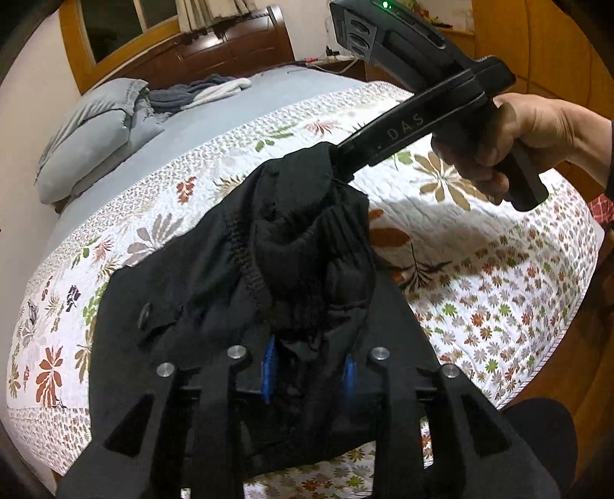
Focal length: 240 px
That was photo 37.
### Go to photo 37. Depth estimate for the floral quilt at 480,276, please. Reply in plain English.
The camera is 18.9 centimetres from the floral quilt at 480,276.

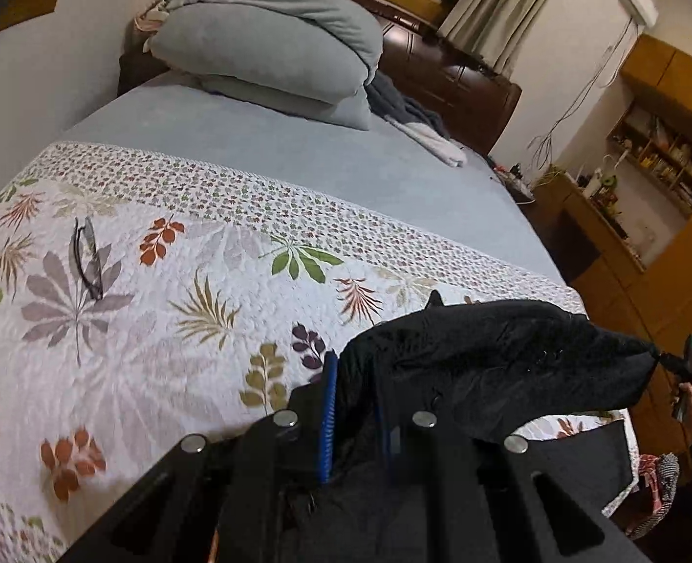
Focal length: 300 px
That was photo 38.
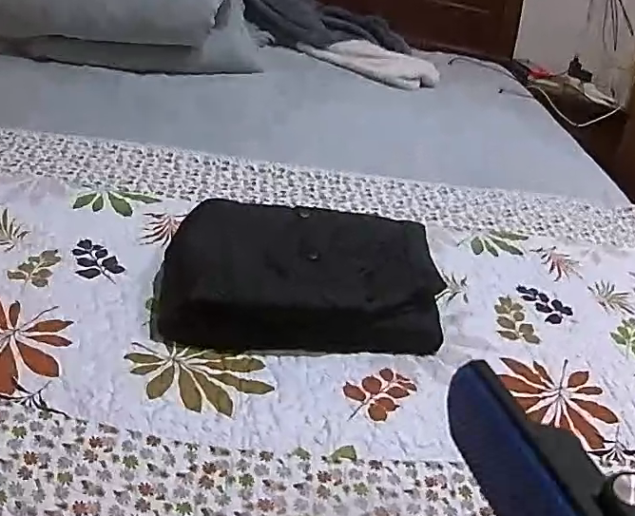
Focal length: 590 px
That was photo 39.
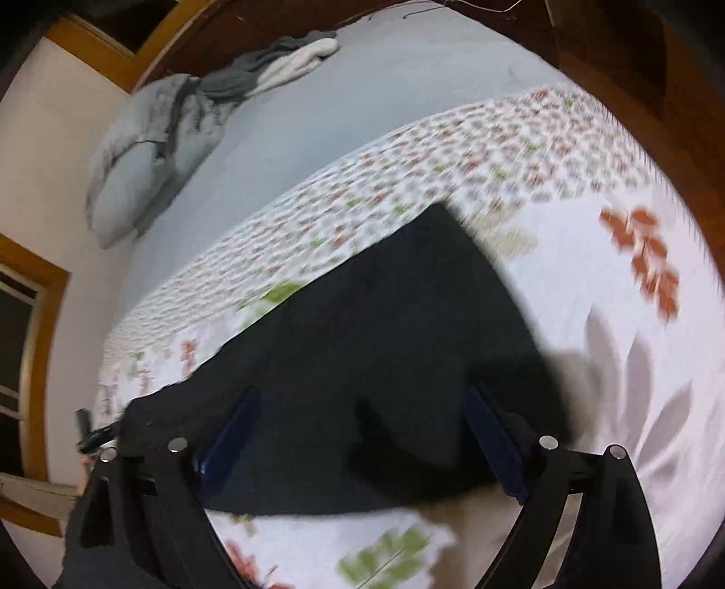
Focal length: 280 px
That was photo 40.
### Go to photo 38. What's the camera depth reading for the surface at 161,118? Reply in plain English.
Somewhere near 55.7 centimetres.

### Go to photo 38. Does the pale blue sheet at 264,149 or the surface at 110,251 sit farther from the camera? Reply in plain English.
The pale blue sheet at 264,149 is the farther one.

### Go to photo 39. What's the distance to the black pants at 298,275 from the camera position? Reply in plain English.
Approximately 65.4 centimetres.

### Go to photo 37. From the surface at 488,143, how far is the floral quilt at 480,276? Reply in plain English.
About 13.9 centimetres, straight-line.

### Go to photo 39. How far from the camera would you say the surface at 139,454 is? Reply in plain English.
Close to 48.0 centimetres.

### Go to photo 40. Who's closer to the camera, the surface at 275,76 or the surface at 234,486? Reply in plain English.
Closer: the surface at 234,486

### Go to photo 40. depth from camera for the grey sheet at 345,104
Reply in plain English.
40.4 centimetres.

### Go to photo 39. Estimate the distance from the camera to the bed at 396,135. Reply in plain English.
Roughly 127.5 centimetres.

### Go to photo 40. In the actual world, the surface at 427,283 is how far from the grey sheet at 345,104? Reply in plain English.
40.8 centimetres

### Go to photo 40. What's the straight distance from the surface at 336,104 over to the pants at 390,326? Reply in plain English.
They're about 45.9 centimetres apart.

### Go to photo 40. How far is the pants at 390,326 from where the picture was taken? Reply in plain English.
The pants at 390,326 sit about 21.1 centimetres away.

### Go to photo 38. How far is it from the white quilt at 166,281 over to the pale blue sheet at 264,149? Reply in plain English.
44.6 centimetres or so.

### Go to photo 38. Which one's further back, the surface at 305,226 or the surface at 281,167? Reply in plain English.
The surface at 281,167, I'd say.

